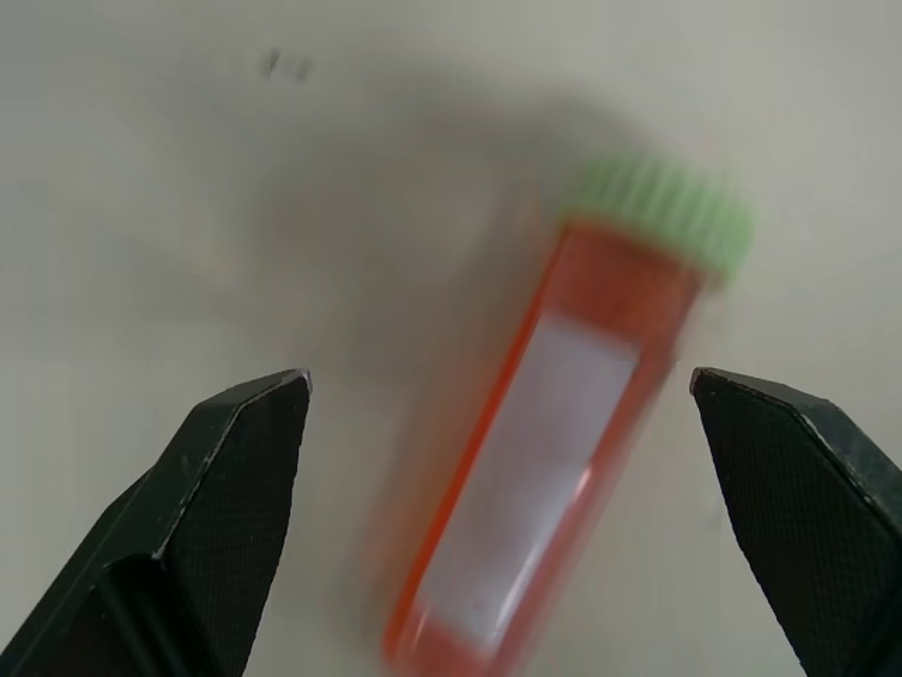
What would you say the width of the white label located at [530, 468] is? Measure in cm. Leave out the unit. 2
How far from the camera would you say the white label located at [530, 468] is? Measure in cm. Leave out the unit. 10
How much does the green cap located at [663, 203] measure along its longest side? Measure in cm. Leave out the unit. 4
